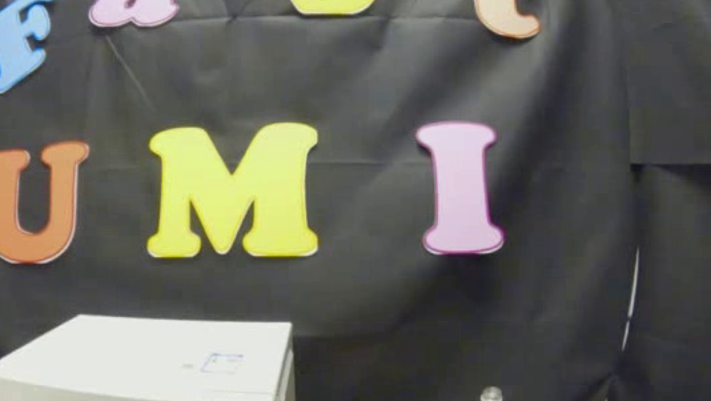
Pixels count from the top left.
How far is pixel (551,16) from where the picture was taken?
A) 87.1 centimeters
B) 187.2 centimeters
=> A) 87.1 centimeters
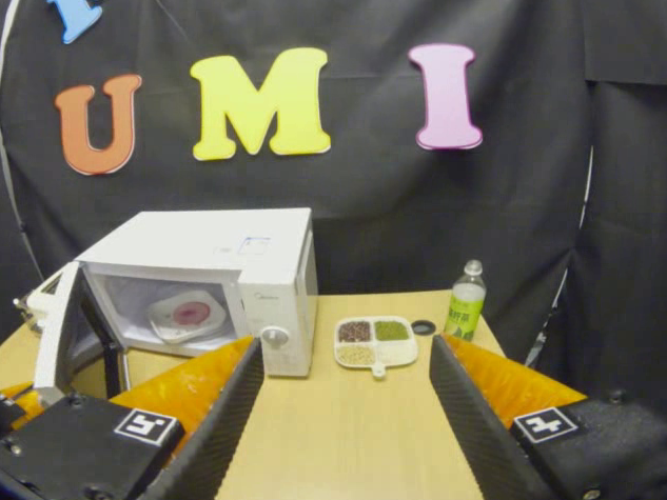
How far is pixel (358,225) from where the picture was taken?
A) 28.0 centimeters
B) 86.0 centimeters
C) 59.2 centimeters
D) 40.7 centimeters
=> B) 86.0 centimeters
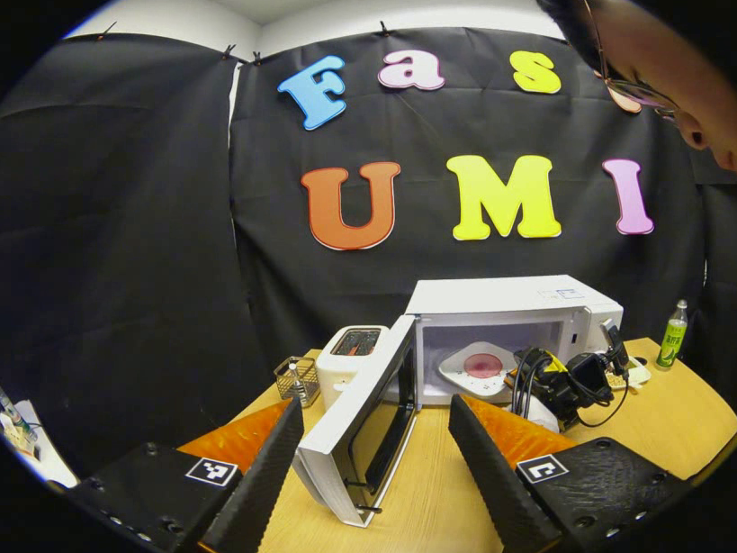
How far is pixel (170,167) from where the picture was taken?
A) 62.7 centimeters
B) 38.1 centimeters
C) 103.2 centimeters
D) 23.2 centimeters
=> A) 62.7 centimeters
